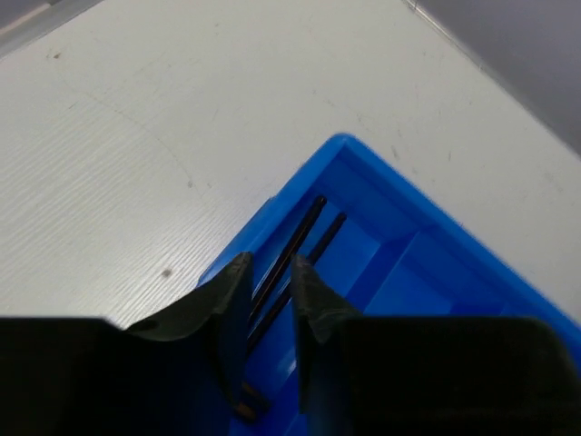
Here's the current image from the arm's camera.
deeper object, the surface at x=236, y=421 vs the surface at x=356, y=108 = The surface at x=356, y=108.
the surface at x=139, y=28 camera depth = 31 cm.
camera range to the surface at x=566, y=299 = 34 cm.
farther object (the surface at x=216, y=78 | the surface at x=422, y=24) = The surface at x=422, y=24.
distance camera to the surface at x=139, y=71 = 30 cm.
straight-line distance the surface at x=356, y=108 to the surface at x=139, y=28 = 21 cm.
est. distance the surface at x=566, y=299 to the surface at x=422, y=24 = 32 cm.
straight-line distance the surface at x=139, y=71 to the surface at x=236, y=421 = 29 cm.
